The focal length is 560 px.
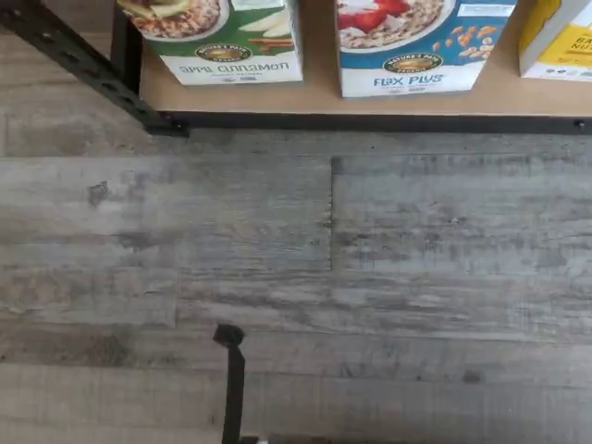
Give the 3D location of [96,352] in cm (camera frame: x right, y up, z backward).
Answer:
(-24.2, -14.1, -65.7)

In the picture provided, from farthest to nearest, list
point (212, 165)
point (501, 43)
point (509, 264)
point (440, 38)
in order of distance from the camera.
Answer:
point (212, 165) > point (509, 264) > point (501, 43) > point (440, 38)

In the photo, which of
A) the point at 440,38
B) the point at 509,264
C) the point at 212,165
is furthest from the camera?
the point at 212,165

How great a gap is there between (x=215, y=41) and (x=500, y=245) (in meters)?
0.367

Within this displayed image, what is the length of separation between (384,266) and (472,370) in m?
0.145

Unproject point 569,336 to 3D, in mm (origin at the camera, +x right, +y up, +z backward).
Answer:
(283, -111, -600)

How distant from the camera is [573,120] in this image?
55.7 centimetres

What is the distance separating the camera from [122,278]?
658 millimetres

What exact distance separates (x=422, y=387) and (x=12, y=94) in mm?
598

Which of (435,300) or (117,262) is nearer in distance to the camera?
(435,300)

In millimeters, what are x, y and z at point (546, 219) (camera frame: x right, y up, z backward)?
(264, 14, -610)

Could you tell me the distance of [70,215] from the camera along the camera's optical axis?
2.200 feet

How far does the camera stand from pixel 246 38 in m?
0.463

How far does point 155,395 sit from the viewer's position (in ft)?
2.119

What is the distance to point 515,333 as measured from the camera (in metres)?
0.605

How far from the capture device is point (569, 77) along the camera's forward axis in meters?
0.534

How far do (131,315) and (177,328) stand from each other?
0.057 m

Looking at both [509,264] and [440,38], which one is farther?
[509,264]

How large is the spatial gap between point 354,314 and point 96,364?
30.7 centimetres

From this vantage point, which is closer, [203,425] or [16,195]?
[203,425]

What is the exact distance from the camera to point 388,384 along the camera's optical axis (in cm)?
61.7

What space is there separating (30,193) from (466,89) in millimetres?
514

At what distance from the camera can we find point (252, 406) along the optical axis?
633 millimetres
